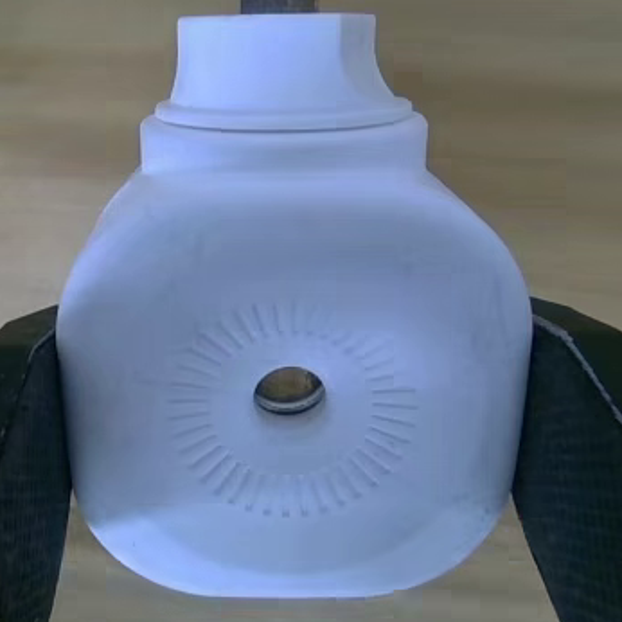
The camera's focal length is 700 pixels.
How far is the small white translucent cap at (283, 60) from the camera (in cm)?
7.9
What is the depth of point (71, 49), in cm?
15.2
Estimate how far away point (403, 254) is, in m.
0.078
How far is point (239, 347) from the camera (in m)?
0.082
